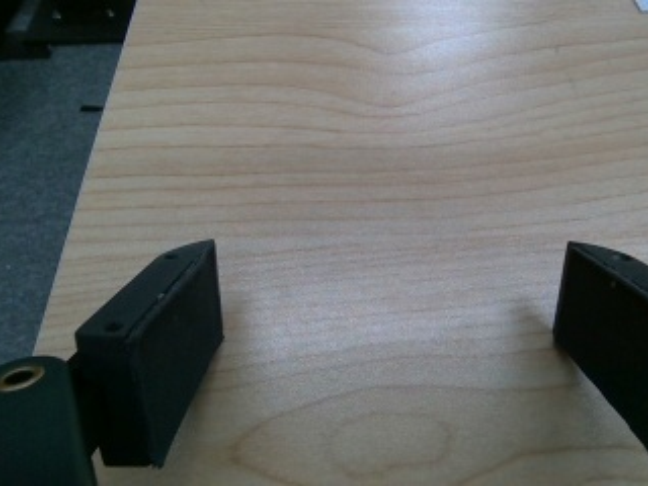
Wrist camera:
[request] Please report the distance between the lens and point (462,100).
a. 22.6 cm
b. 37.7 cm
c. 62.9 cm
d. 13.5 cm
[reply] d. 13.5 cm
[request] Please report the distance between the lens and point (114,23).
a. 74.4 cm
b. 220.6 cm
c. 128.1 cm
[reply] c. 128.1 cm
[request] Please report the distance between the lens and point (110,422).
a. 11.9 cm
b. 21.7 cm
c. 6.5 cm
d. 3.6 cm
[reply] c. 6.5 cm
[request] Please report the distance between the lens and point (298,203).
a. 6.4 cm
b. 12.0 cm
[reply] b. 12.0 cm
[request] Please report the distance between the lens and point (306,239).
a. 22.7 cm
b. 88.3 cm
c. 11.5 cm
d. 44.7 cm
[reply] c. 11.5 cm
